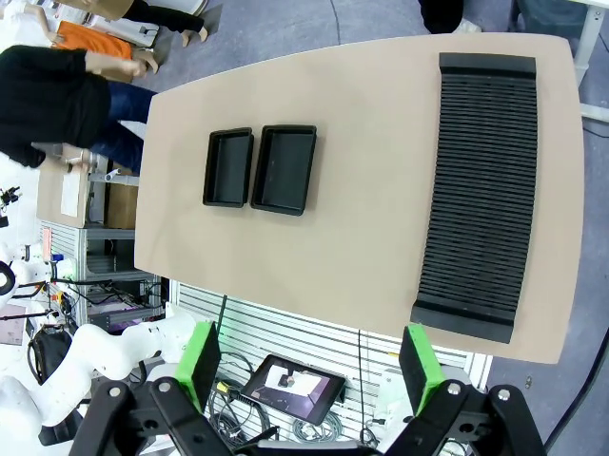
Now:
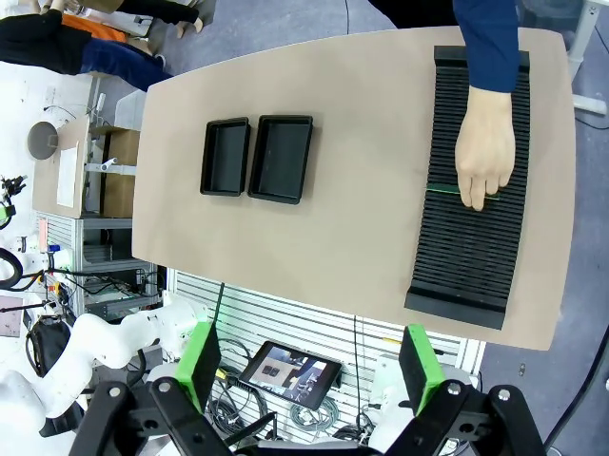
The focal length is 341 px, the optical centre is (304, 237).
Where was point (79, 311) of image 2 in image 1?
[82, 321]
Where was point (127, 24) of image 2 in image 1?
[132, 34]
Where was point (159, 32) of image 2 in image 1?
[164, 43]
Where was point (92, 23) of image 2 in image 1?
[98, 33]
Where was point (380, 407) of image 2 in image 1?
[384, 422]
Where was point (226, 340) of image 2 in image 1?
[229, 353]
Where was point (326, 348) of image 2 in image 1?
[330, 362]
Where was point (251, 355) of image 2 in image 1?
[254, 369]
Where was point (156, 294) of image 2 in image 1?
[160, 305]
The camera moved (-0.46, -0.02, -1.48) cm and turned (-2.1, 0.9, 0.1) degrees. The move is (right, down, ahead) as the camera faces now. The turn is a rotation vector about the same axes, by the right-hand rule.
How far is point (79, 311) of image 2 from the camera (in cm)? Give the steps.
In image 1: (82, 321)
Lens distortion: too large to triangulate
Depth by eye ≈ 169.2 cm
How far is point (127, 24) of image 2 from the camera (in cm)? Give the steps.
In image 1: (132, 34)
Lens distortion: too large to triangulate
Depth by eye ≈ 214.2 cm
